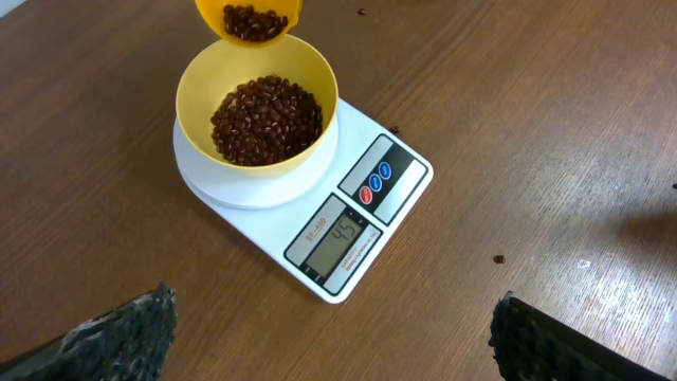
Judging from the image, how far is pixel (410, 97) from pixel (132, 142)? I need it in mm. Approximately 281 mm.
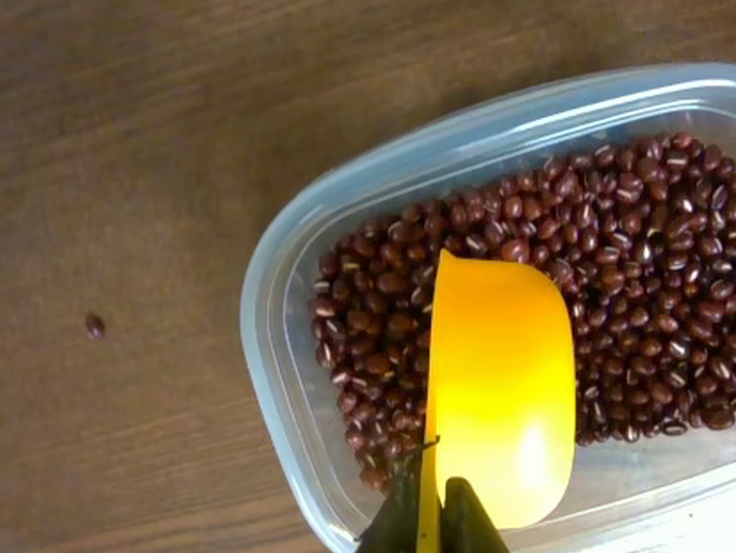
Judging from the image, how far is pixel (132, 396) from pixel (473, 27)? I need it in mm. Approximately 190 mm.
